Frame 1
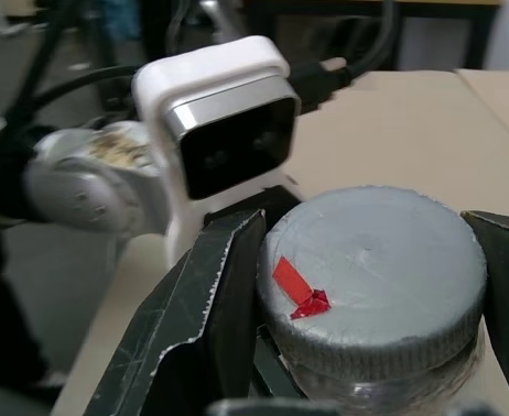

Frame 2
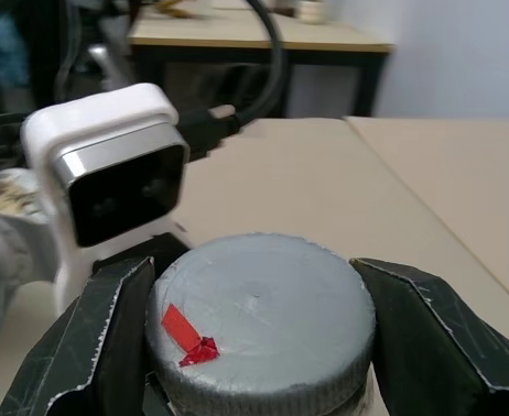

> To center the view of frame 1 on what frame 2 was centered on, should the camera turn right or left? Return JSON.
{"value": "right"}
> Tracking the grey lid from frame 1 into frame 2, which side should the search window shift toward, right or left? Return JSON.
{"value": "left"}
